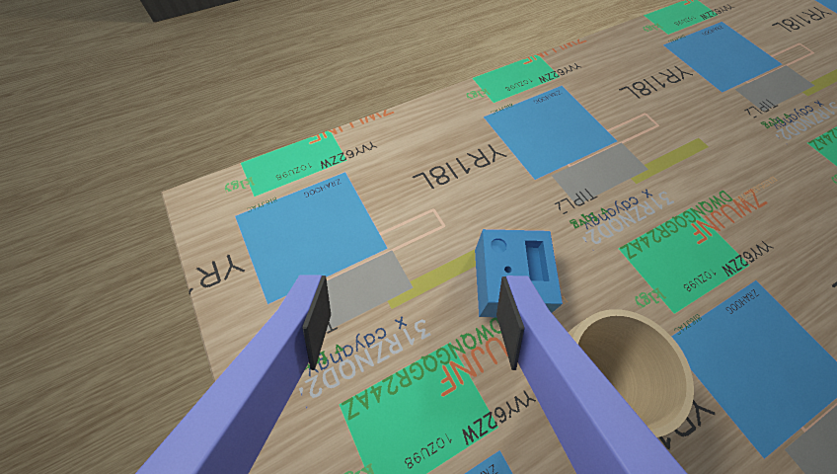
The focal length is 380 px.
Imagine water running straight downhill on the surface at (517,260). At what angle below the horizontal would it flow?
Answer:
0°.
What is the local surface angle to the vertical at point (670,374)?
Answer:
1°.
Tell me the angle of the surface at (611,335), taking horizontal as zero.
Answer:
83°.
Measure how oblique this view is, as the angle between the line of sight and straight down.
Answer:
27°.
